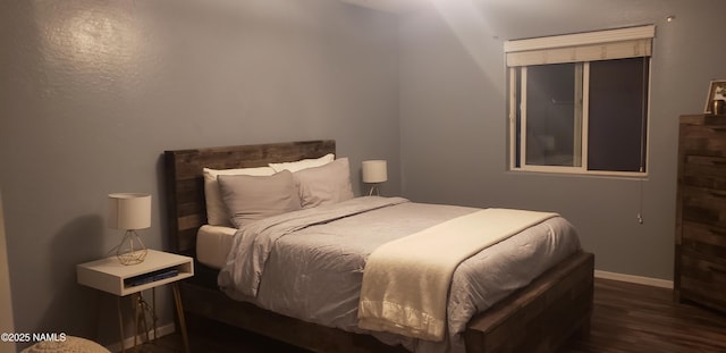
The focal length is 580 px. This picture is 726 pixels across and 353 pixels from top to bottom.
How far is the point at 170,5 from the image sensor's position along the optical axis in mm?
3643

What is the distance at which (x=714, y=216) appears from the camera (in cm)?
372

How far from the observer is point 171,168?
361 cm

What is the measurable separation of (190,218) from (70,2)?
1.41 metres

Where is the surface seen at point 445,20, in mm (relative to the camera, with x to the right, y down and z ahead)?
(751, -1420, 5336)

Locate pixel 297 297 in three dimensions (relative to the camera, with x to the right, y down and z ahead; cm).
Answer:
(-34, 63, 303)

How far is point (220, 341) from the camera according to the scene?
3.57m

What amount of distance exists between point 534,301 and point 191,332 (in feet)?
7.08

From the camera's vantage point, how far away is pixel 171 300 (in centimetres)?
374

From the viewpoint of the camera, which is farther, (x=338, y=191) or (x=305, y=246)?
(x=338, y=191)

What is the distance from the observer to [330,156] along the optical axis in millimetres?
4695

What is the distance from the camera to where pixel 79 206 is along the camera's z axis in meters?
3.22

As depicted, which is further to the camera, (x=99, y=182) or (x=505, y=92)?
(x=505, y=92)

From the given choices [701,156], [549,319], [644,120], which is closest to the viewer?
[549,319]

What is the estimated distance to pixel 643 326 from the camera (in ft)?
12.0

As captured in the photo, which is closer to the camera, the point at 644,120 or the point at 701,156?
the point at 701,156

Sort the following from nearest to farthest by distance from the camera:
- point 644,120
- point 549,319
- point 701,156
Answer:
point 549,319, point 701,156, point 644,120

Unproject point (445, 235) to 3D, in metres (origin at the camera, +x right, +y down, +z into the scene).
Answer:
(0.43, 0.31, 3.07)

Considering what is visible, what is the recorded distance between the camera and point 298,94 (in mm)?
4613

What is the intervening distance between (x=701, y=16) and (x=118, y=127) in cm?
393

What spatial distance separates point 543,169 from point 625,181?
0.69 m

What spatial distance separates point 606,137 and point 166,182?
11.2ft

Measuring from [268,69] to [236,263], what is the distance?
1.65 metres
